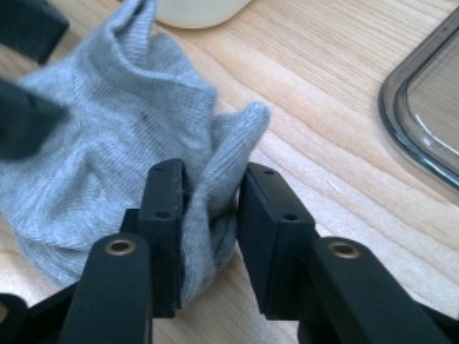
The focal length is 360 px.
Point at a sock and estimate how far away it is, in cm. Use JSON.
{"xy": [119, 139], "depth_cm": 10.9}
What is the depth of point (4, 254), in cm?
11.5
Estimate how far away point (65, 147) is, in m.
0.113
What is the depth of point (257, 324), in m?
0.105
